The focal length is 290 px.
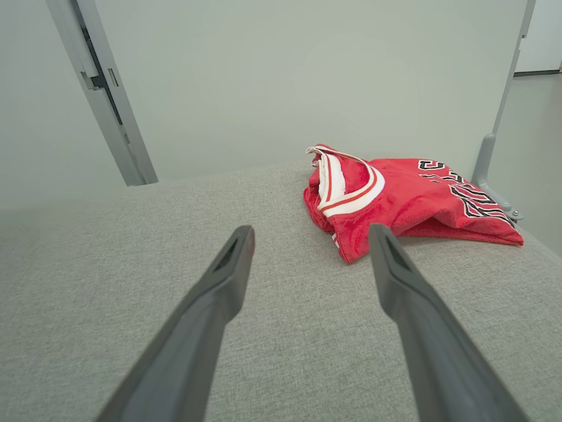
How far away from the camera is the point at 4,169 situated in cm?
66.6

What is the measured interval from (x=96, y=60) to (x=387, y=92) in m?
0.650

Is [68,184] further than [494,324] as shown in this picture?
Yes

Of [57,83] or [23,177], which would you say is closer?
[57,83]

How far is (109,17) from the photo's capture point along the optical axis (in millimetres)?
548

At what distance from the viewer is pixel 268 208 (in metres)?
0.332

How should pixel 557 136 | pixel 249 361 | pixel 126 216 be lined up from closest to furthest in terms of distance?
pixel 249 361
pixel 126 216
pixel 557 136

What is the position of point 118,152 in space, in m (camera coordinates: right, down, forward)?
(-0.375, -0.135, 0.687)

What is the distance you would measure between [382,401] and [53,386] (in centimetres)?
20.5

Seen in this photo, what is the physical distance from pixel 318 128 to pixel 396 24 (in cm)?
28.8

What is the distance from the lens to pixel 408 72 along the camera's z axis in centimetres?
68.8

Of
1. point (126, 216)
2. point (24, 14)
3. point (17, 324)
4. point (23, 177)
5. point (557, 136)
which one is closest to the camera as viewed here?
point (17, 324)

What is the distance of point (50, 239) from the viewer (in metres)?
0.322

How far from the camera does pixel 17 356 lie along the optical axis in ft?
0.675

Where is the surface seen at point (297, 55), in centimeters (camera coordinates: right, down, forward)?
(3.7, -34.3, 63.2)

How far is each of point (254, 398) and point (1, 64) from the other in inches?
30.05

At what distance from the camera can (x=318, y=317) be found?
0.210 meters

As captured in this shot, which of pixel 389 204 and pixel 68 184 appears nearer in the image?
pixel 389 204

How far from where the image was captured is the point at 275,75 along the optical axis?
0.647 meters

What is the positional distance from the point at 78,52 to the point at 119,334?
0.608 meters

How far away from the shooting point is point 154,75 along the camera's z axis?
61.3 centimetres

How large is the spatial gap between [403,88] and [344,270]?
64.0 cm

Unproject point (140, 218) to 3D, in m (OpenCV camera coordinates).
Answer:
(-0.161, 0.008, 0.341)
